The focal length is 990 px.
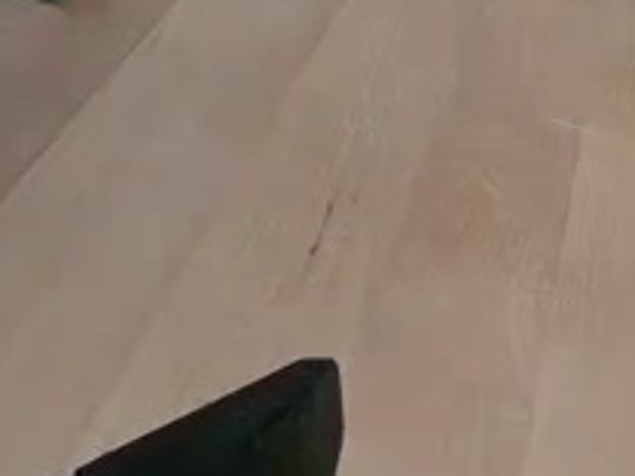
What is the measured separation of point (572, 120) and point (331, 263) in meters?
0.116

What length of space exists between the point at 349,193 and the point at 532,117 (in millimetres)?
81

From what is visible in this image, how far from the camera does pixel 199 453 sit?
0.085 meters

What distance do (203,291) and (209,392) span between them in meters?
0.031

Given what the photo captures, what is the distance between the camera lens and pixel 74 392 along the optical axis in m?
0.235

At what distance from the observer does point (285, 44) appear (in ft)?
1.119

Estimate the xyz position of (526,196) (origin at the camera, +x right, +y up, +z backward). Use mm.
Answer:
(65, 13, -305)

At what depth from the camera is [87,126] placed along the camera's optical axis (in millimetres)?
297

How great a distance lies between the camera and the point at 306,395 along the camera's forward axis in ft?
0.328

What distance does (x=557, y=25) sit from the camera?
1.250 feet

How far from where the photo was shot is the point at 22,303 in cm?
25.0

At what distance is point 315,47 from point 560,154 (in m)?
0.090

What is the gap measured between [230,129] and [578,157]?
4.42 inches

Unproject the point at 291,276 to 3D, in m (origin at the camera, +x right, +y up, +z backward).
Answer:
(-0.005, -0.010, -0.267)

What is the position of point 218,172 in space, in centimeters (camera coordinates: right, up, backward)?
(-2.6, 1.8, -29.1)

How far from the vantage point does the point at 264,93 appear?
1.051 ft

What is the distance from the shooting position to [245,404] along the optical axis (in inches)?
3.78
